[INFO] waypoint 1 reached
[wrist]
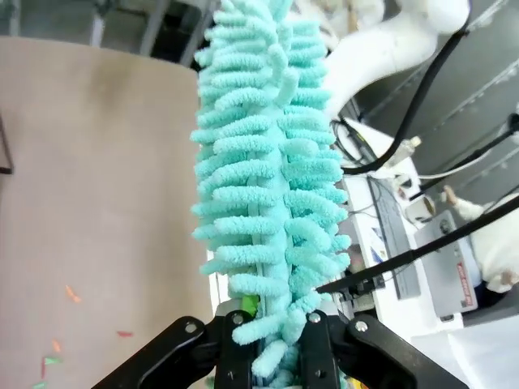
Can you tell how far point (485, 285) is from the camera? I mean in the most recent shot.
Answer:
123.3 cm
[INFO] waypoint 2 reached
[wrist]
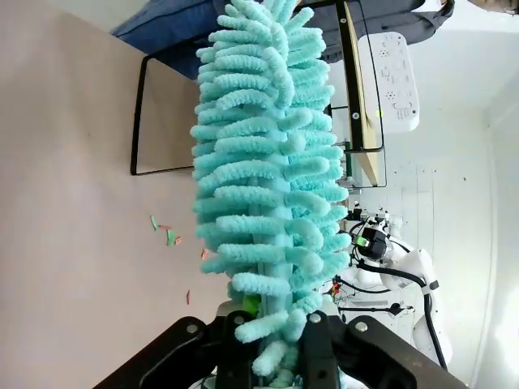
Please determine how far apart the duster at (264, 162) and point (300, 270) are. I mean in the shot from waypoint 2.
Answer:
4.2 cm
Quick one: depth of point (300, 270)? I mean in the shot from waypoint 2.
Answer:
10.5 cm
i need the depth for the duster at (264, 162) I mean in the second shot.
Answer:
10.8 cm
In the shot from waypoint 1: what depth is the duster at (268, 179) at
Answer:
11.2 cm
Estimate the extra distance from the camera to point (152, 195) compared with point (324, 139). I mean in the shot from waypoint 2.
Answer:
35.7 cm
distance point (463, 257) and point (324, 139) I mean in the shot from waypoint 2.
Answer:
365.3 cm
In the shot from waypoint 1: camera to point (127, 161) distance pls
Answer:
52.9 cm
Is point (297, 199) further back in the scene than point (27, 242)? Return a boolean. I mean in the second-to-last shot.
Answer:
False
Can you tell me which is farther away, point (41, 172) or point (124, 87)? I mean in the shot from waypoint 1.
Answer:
Point (124, 87)
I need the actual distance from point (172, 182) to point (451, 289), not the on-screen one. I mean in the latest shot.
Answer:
353.5 cm
